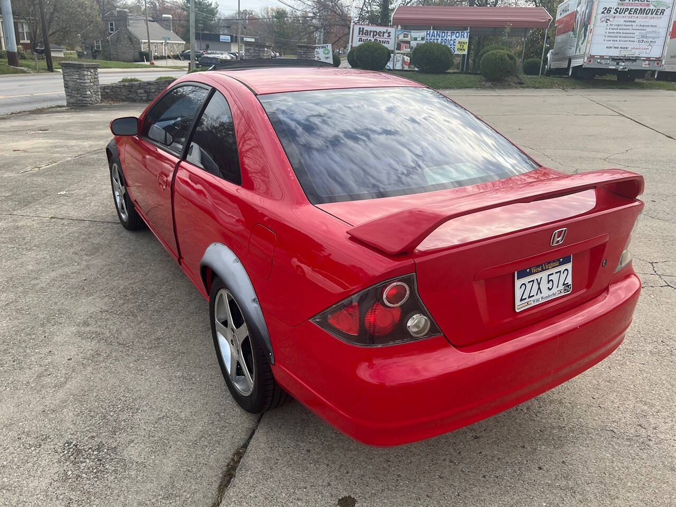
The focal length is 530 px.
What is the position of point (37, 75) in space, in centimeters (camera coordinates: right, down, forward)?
(-1877, -1114, 3297)

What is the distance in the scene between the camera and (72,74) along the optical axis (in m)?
16.8

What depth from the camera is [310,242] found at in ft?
6.29

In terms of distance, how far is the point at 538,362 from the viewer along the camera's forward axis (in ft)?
6.51

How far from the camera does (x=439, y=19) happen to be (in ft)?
89.3

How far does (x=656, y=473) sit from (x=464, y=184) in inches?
57.0

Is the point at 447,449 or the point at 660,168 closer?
the point at 447,449

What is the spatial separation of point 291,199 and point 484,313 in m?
0.88

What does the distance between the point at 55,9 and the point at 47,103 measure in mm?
35411

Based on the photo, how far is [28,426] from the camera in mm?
2451

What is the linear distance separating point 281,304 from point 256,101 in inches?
43.9

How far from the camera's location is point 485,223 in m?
1.88

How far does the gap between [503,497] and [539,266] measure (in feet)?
3.01

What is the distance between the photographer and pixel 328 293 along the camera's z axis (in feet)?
5.88

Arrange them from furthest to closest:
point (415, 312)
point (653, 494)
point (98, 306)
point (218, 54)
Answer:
point (218, 54), point (98, 306), point (653, 494), point (415, 312)

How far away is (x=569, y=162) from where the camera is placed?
26.1ft

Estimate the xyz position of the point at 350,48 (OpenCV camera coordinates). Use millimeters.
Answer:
(658, -10430, 26812)

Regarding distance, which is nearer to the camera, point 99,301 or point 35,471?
point 35,471

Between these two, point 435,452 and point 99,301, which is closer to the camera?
point 435,452

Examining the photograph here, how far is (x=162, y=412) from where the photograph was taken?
2.56 metres

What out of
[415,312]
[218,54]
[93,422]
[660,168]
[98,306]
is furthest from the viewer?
[218,54]

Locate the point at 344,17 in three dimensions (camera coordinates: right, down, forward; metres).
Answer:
(0.50, -17.73, 39.56)

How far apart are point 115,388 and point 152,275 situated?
147 cm
